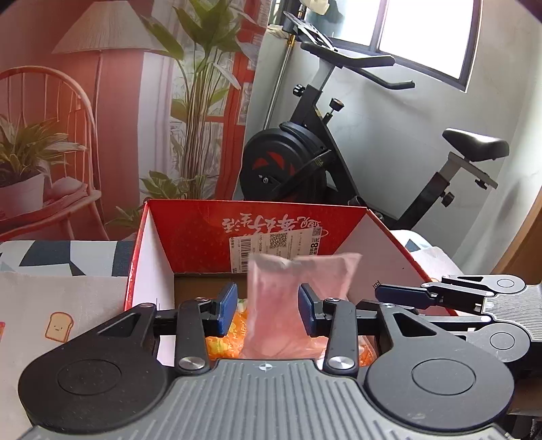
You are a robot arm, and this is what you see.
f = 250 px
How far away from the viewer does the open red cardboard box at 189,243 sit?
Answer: Approx. 12.2 inches
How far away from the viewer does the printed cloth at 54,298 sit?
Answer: Approx. 10.0 inches
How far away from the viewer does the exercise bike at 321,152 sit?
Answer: Approx. 37.0 inches
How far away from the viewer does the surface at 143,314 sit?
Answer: Approx. 3.3 inches
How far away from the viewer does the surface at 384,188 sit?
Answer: Approx. 42.3 inches
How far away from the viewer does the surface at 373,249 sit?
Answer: Approx. 12.9 inches
